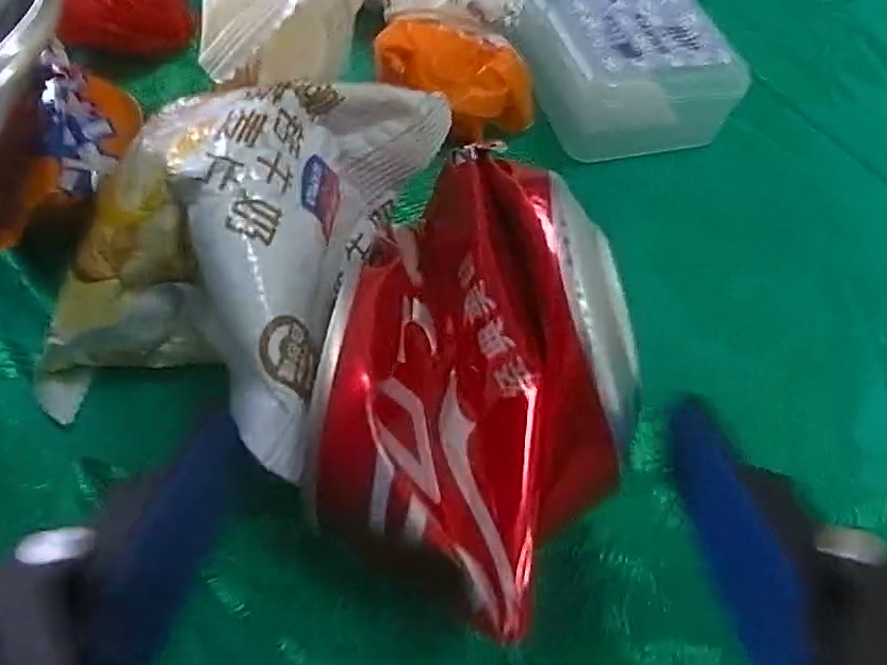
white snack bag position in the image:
(289, 228)
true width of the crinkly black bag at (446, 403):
No crinkly black bag in this image.
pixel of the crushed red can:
(480, 377)
